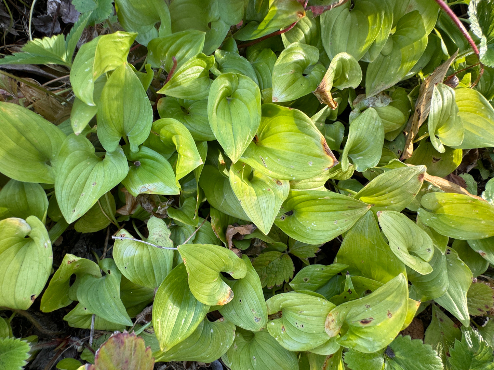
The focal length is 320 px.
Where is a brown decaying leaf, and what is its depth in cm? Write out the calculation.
Pixel: (424, 105)
Endpoints: (400, 159), (456, 51)
Apparent size = √((456 - 400)² + (159 - 51)²) = 122 px
True size ≈ 8.8 cm
Depth = focal length · true size / apparent size = 320 · 8.8 / 122 = 23.1 cm
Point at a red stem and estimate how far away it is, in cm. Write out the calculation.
Pixel: (267, 36)
Endpoints: (238, 47), (298, 21)
Apparent size = √((298 - 238)² + (47 - 21)²) = 65 px
True size ≈ 4.5 cm
Depth = focal length · true size / apparent size = 320 · 4.5 / 65 = 22.2 cm
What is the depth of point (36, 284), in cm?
17.4
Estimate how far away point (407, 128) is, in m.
0.244
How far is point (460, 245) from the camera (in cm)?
24.0
